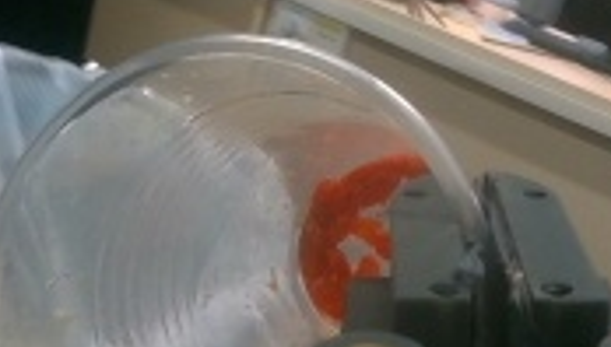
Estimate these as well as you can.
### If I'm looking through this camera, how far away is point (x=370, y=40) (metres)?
1.589 metres

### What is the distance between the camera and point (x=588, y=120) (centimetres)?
139.1 centimetres

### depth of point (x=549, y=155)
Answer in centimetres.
147.2 centimetres

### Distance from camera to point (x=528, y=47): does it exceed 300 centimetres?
Nope

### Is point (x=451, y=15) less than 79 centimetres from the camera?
Nope

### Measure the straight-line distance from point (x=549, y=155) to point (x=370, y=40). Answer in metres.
0.439 metres

